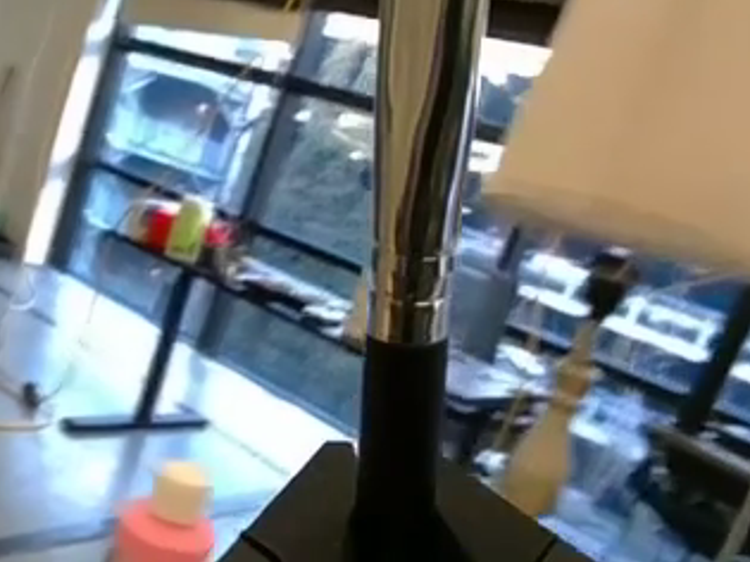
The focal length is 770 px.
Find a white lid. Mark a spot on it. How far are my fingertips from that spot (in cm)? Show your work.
Where the fingertips would meet: at (369, 476), depth ≈ 11.0 cm
White lid: at (182, 486), depth ≈ 37.1 cm
Ahead = object depth - fingertip depth = 37.1 - 11.0 = 26.1 cm
Right of the fingertips ≈ -6.6 cm
Down from the fingertips ≈ 5.1 cm
Total distance = √(ahead² + right² + down²) = √(26.1² + (-6.6)² + 5.1²) = 27.4 cm
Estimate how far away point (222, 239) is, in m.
2.710
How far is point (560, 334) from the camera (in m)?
3.534
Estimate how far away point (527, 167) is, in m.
0.606
